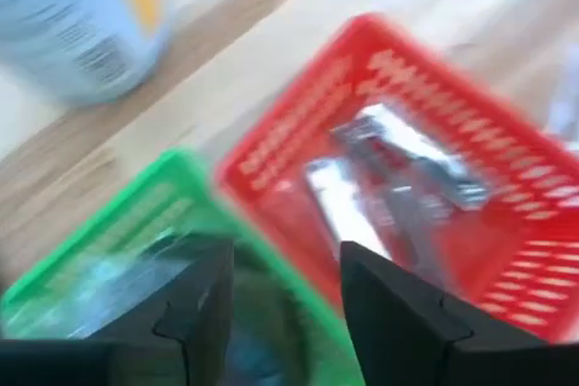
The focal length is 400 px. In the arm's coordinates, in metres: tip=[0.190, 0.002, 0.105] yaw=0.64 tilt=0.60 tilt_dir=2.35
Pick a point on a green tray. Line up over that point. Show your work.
Green tray: at (125, 216)
Spot straight below the gripper: (294, 271)
Error right in the image ≈ -0.080 m
Error up in the image ≈ 0.026 m
Image right, in the arm's axes = (cos(yaw), sin(yaw)) = (cos(0.64), sin(0.64)) = (0.802, 0.597)
Image up, in the arm's axes = (-sin(yaw), cos(yaw)) = (-0.597, 0.802)
Move = error right × image right + error up × image up = -0.080 × (0.802, 0.597) + 0.026 × (-0.597, 0.802) = (-0.080, -0.027) m
Goal = tip + move = (0.190, 0.002) + (-0.080, -0.027) = (0.110, -0.025) m
Length of the move = √((-0.080)² + (-0.027)²) = 0.084 m
Lined up before moving (within 0.02 m)? 0.084 ≥ 0.02, so no
